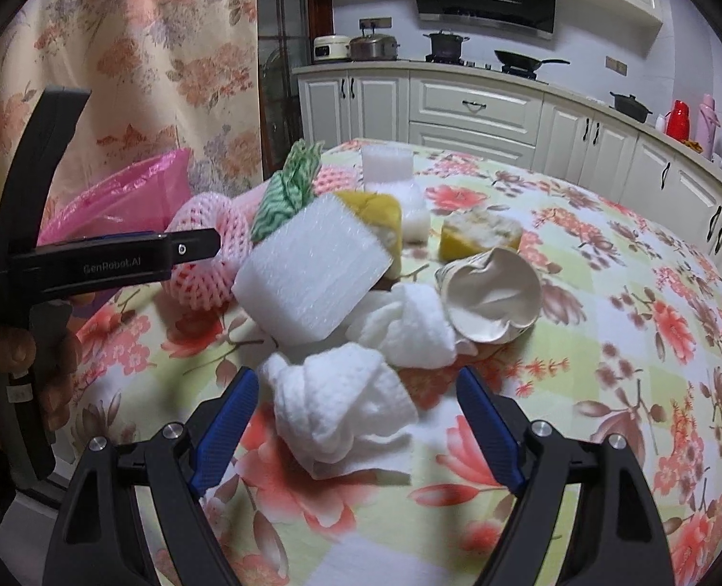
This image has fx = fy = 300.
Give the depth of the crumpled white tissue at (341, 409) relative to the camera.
4 inches

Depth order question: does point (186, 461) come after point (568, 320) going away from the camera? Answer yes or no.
No

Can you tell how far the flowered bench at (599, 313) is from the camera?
7 inches

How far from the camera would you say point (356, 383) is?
4 inches

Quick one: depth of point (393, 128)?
61 inches

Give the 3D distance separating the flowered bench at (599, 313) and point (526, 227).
5 inches

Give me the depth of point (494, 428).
3 inches

